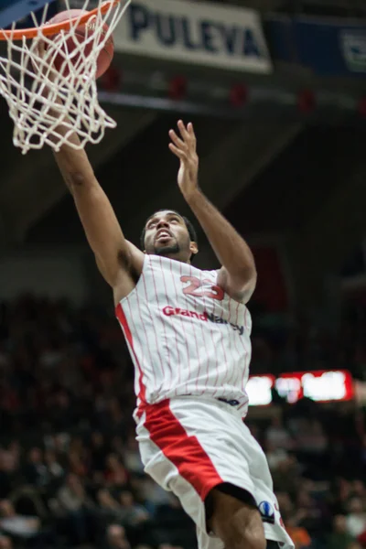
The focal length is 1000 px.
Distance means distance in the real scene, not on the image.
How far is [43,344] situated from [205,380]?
36.4 feet

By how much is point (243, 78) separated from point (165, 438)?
9.84m

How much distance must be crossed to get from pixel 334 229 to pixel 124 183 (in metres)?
5.14

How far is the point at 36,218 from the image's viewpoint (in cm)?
1752

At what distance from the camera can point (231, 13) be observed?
13.1m

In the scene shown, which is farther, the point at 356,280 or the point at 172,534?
the point at 356,280

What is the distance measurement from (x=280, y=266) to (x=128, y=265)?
17.5 m

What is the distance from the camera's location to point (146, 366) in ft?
13.4

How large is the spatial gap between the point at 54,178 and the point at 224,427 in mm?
13458

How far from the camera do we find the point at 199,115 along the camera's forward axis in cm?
1720

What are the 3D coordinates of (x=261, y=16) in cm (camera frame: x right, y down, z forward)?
(106, -349, 1358)

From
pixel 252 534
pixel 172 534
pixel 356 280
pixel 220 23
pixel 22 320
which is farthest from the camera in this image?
pixel 356 280

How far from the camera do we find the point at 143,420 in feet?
13.5

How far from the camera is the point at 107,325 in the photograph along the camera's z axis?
55.4ft

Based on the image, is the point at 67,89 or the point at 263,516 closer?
the point at 263,516

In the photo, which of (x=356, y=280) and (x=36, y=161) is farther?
(x=356, y=280)

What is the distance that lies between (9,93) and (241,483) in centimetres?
197

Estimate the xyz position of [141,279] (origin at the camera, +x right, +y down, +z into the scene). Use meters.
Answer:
(-0.18, 0.02, 4.26)

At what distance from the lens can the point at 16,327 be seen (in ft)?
49.3

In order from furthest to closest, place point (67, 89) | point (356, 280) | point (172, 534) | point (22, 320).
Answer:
point (356, 280) > point (22, 320) > point (172, 534) > point (67, 89)

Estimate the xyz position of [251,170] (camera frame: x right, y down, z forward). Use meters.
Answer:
(1.28, -1.95, 18.78)

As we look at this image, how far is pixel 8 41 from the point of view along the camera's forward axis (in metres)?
4.56

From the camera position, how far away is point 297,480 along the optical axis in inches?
530
